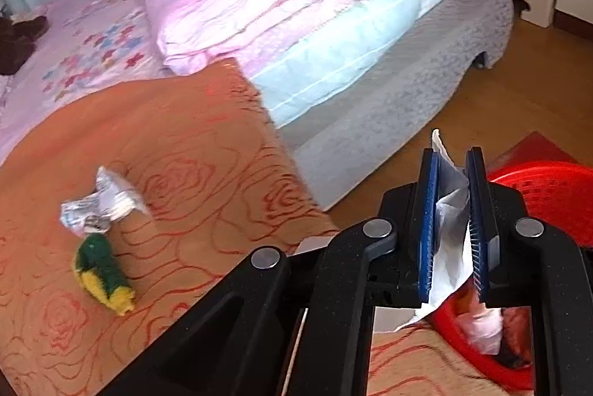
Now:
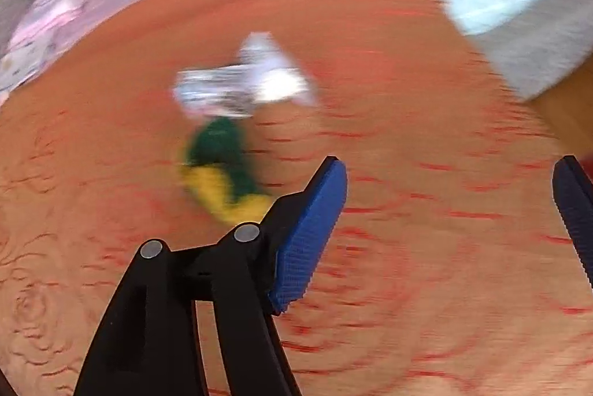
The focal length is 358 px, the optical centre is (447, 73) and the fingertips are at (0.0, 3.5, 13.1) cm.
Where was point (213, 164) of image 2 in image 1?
[90, 270]
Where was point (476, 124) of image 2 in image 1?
[259, 214]
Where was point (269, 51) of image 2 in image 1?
[109, 181]
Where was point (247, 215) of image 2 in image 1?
[118, 303]
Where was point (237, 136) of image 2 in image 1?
[108, 245]
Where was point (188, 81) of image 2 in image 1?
[67, 211]
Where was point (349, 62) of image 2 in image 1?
[176, 173]
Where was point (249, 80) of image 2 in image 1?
[102, 205]
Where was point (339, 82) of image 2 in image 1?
[169, 191]
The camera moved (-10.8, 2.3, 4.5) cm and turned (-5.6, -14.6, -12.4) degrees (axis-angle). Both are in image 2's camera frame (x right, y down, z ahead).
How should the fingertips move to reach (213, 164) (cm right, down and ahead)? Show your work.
Same point in image 1: (90, 270)
Lens distortion: too large to triangulate
Estimated depth: about 14.3 cm
Right of the camera: about -11.4 cm
Down from the camera: about 4.4 cm
Offset = (right, down, depth) - fingertips = (-11.4, 4.4, 14.3) - (0.0, 3.5, 13.1) = (-11.4, 0.9, 1.2) cm
Would closing now pinch that exact spot? no
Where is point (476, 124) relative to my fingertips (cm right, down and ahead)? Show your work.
Same point in image 1: (259, 214)
Lens distortion: too large to triangulate
Estimated depth: about 20.8 cm
Right of the camera = (x - centre x) * depth / focal length = (476 - 447) * 20.8 / 358 = 1.7 cm
Down from the camera = (y - centre y) * depth / focal length = (124 - 73) * 20.8 / 358 = 3.0 cm
Offset = (right, down, depth) - fingertips = (1.7, 3.0, 20.8) - (0.0, 3.5, 13.1) = (1.7, -0.5, 7.7) cm
Would closing now pinch that exact spot? no
